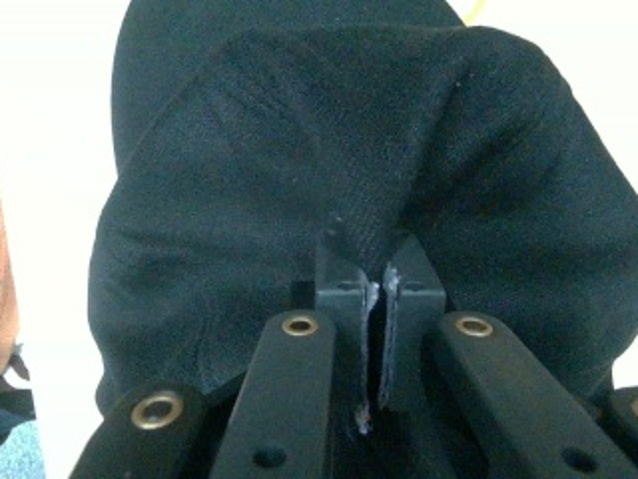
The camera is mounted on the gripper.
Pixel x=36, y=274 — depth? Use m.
~0.279m
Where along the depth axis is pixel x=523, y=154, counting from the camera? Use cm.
~12.5cm
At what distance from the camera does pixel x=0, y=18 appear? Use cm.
~28.7cm
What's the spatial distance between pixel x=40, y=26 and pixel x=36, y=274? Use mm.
~166mm
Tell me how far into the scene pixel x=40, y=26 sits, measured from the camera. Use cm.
~28.8cm
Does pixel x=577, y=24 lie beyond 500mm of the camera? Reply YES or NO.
NO
